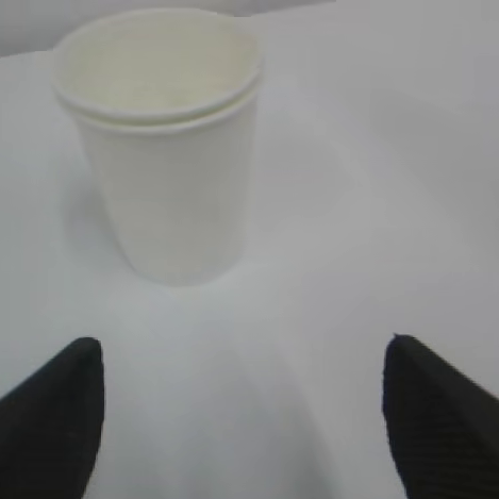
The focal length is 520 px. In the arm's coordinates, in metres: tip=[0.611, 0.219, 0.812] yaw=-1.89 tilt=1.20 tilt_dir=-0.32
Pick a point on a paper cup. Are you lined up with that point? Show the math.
Paper cup: at (165, 144)
Where the gripper would land if it went straight down: (243, 486)
Error right in the image ≈ -0.023 m
Error up in the image ≈ 0.064 m
Image right, in the arm's axes = (cos(yaw), sin(yaw)) = (cos(-1.89), sin(-1.89)) = (-0.314, -0.949)
Image up, in the arm's axes = (-sin(yaw), cos(yaw)) = (0.949, -0.314)
Move = error right * image right + error up * image up = -0.023 * (-0.314, -0.949) + 0.064 * (0.949, -0.314) = (0.068, 0.002) m
Target = tip + move = (0.611, 0.219) + (0.068, 0.002) = (0.679, 0.221) m
Length of the move = sqrt(0.068^2 + 0.002^2) = 0.068 m
Lined up (within 0.02 m)? 0.068 >= 0.02, so no
